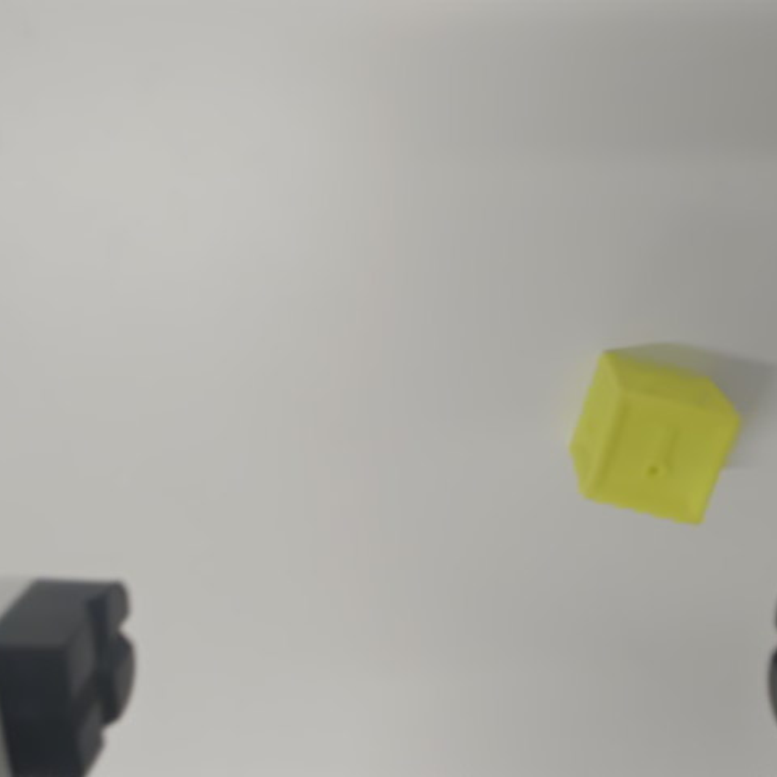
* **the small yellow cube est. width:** 6.7 cm
